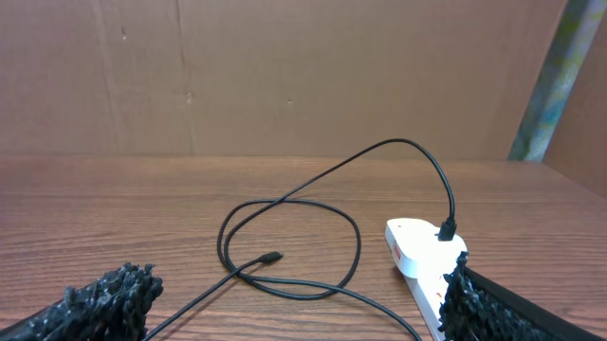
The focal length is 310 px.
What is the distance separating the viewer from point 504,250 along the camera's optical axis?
390 millimetres

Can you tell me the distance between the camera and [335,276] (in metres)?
0.341

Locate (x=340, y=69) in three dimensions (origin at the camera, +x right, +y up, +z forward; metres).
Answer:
(0.073, 0.185, 0.572)

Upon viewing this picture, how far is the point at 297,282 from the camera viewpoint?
328 millimetres

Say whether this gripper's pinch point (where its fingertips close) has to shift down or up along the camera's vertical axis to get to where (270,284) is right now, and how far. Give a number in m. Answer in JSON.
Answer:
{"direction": "down", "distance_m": 0.088}

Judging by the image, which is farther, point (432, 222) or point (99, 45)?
point (99, 45)

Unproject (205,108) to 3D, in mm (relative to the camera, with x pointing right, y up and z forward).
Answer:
(-184, 117, 594)

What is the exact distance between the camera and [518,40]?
56.0 centimetres

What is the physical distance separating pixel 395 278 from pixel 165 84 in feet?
1.676

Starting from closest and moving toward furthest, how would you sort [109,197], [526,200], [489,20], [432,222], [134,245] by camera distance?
[134,245]
[432,222]
[109,197]
[526,200]
[489,20]

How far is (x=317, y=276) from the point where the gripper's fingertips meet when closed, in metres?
0.260

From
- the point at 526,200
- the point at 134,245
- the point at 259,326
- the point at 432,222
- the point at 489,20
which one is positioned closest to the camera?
the point at 259,326

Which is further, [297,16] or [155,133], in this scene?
[155,133]

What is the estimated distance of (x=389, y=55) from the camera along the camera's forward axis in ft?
1.853

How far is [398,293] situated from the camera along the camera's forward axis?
12.65 inches

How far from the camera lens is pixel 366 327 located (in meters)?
0.285

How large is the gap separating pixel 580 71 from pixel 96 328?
0.794 m

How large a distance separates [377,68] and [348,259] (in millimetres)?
371

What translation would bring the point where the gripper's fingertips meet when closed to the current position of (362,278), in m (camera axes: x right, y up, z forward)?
(0.069, -0.086, 0.244)

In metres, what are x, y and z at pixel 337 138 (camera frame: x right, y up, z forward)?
(0.074, 0.062, 0.628)

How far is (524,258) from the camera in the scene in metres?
0.378

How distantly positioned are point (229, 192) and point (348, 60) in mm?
321

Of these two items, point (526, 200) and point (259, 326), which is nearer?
point (259, 326)

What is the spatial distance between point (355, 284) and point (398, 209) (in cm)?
17.6

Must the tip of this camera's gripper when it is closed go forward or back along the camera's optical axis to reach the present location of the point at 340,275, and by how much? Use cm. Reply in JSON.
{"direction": "forward", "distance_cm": 24.8}

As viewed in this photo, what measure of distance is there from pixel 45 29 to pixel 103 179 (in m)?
0.279

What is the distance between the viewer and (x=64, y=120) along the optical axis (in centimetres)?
59.5
